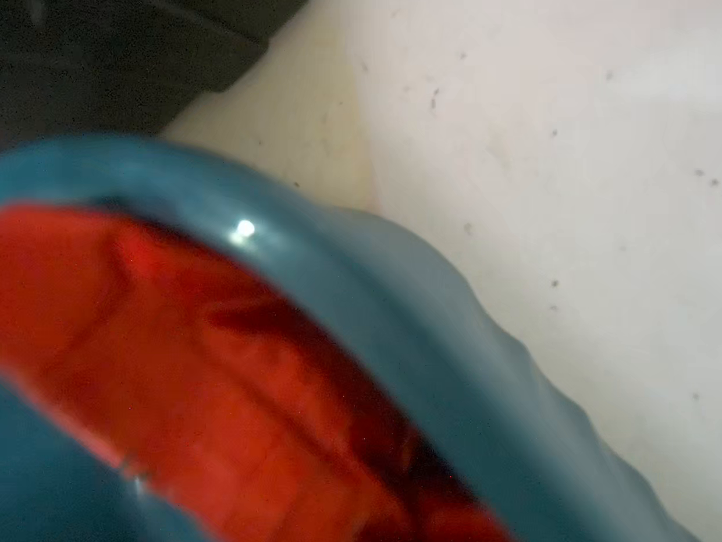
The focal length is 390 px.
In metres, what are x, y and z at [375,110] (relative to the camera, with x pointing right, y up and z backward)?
(0.003, 0.035, -0.091)

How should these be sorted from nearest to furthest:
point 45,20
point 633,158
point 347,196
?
point 45,20 → point 633,158 → point 347,196

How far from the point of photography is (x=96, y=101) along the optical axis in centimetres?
7.8

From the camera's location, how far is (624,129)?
0.242 feet

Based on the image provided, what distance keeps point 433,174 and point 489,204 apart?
1.4 centimetres

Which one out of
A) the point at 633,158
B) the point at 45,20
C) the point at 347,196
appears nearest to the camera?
the point at 45,20

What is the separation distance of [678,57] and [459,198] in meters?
0.04

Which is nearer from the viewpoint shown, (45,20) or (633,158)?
(45,20)

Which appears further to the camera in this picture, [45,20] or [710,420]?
[710,420]

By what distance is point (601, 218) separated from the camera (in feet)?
0.26

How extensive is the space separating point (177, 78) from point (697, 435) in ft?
0.42

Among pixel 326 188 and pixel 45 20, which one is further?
pixel 326 188

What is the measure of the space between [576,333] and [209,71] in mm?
98

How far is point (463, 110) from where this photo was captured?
3.28 inches

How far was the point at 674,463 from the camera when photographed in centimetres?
8.3

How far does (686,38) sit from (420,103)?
0.159 feet

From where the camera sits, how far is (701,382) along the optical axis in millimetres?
78

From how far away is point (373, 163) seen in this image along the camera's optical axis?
0.09m

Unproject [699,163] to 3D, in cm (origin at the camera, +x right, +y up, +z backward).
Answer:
(6.2, 1.9, -7.1)

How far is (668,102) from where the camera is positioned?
7.1 centimetres

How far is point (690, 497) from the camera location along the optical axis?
8.3 centimetres

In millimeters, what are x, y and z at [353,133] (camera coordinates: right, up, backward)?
(-2, 31, -94)
